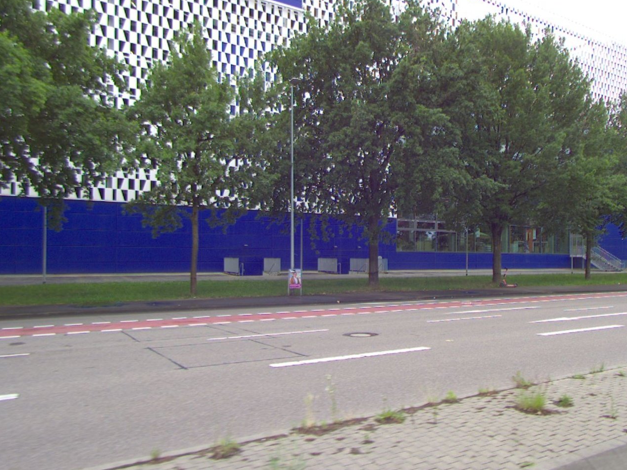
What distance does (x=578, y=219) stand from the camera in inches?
1316

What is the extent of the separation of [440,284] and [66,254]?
2407 cm

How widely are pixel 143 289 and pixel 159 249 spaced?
43.4ft

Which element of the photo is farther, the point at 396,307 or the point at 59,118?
the point at 59,118

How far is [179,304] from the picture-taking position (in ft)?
60.6

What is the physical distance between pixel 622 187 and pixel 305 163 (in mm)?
24978

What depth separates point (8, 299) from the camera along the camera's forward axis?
18953 mm

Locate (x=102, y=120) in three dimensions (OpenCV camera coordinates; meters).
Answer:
(-7.60, -3.97, 18.30)

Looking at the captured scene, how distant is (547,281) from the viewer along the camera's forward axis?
3038 centimetres

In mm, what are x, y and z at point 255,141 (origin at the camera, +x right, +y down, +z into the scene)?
(-2569, -3969, 21997)

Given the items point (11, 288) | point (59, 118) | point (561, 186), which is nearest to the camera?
point (59, 118)

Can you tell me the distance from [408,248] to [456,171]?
22.7 metres

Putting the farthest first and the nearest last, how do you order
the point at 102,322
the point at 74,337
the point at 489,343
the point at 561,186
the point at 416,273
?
the point at 416,273 → the point at 561,186 → the point at 102,322 → the point at 74,337 → the point at 489,343

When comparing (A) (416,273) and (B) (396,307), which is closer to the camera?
(B) (396,307)

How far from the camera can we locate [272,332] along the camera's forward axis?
10259 millimetres

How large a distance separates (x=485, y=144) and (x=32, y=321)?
23686 millimetres

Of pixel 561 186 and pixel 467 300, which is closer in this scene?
pixel 467 300

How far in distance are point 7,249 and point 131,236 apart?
7.12 meters

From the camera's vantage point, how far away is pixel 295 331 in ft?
34.1

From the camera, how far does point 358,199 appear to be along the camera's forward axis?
2635 cm

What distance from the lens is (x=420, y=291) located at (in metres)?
23.9

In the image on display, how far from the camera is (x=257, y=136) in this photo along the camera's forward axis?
2118 cm

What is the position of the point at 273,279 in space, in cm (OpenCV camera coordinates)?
(-229, 252, 2904)
